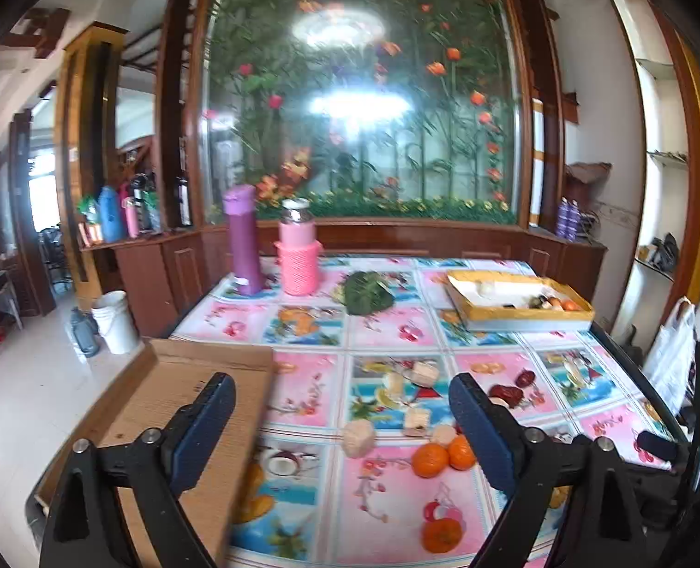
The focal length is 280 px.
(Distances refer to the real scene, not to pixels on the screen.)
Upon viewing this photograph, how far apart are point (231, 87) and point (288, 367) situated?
1.505m

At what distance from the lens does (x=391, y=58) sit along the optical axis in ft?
3.563

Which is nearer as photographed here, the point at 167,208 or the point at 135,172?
the point at 167,208

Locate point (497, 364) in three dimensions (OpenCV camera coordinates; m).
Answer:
(0.210, 0.113, 0.352)

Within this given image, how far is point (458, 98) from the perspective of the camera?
1171mm

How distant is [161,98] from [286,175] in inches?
36.93

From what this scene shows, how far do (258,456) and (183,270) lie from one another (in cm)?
145.8

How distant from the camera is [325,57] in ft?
3.574

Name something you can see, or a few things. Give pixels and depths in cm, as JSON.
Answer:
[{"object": "yellow-rimmed tray", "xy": [520, 313], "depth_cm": 40.2}, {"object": "pink jar", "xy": [297, 255], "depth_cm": 52.5}, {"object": "flat cardboard box", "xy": [156, 399], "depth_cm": 27.6}, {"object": "purple flask", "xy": [242, 239], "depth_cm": 52.7}]

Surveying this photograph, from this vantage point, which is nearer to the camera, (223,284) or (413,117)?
(223,284)

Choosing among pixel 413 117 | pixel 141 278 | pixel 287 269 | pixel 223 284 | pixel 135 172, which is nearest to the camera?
pixel 287 269

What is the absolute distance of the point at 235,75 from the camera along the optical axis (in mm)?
1117

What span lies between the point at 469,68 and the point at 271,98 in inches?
41.76

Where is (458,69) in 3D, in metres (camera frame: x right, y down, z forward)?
(0.578, -1.136, 1.095)

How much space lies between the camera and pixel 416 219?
137.1cm

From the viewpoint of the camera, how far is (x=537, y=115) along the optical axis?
116.8 centimetres

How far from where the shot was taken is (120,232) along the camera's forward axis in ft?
4.290

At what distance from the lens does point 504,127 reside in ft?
3.970
